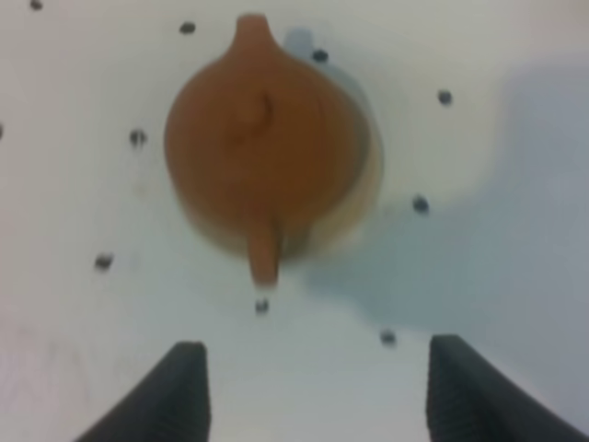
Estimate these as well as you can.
### What's the depth to the spot at x=182, y=248, in cm? Number only.
29.4

### how about the spot at x=206, y=247, is it farther than 12 centimeters from the camera
Return a boolean.
True

### I'm checking: the spot at x=361, y=157 further than 12 centimeters from the camera? Return a boolean.
True

### Depth check: which is nearer the camera, the spot at x=319, y=122 or the spot at x=570, y=81?
spot at x=319, y=122

